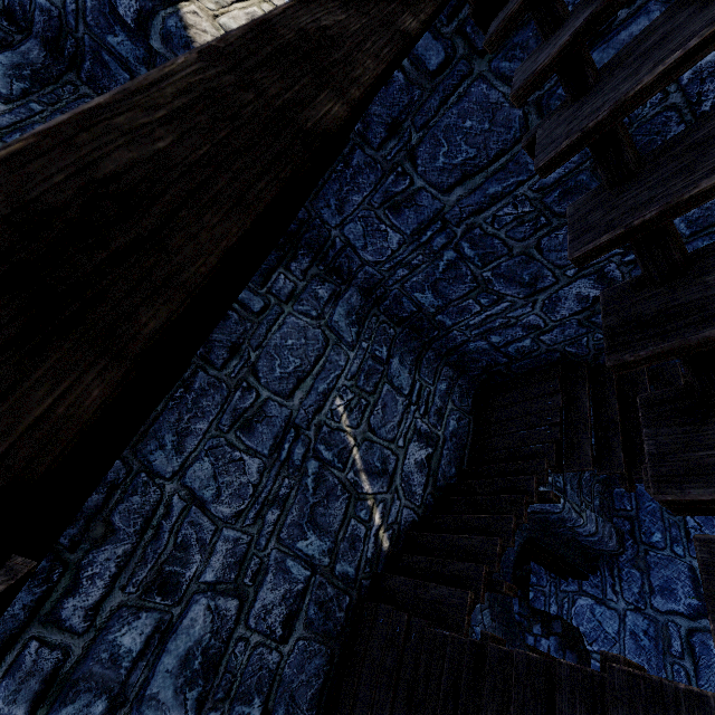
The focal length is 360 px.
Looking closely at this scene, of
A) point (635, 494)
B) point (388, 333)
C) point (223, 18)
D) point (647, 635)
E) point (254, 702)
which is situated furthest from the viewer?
point (635, 494)

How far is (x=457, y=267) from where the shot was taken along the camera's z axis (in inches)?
209

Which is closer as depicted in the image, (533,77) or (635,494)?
(533,77)

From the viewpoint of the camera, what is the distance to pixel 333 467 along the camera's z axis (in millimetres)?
4879

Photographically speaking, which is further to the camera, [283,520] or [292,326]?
[292,326]

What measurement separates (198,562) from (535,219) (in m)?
5.45

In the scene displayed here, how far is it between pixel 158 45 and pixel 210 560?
5.65 metres

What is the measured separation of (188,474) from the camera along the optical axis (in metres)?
3.90

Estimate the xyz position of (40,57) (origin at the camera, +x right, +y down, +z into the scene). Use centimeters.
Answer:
(-399, -378, 450)

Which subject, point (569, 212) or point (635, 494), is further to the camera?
point (635, 494)

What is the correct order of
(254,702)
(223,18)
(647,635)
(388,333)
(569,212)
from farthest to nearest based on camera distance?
1. (647,635)
2. (388,333)
3. (223,18)
4. (254,702)
5. (569,212)

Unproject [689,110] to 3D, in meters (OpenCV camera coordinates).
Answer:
(2.99, -2.23, 3.22)

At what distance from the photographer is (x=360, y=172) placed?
464 centimetres

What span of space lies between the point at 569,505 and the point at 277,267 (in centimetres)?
720

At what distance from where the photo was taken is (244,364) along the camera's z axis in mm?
4668

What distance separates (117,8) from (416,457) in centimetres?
669

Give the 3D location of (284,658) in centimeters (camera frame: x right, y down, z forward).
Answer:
(-78, 321, 382)

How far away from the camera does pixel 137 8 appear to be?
3.76 metres

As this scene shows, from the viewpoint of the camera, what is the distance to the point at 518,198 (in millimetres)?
4270

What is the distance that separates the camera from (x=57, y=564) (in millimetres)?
3119

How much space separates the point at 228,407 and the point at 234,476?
2.68ft

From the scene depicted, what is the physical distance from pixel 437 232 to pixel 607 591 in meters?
8.40

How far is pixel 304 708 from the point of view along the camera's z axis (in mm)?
3766
